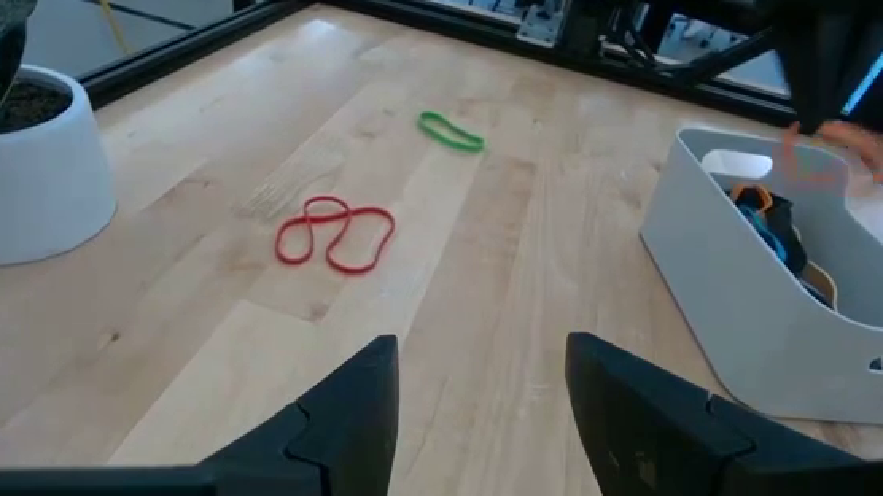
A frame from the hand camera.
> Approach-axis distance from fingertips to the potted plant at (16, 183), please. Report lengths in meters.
The axial distance from the jaws to the potted plant at (16, 183) is 0.150 m.
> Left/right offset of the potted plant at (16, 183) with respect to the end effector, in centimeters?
The left/right displacement of the potted plant at (16, 183) relative to the tool tip is 21.4 cm to the left.
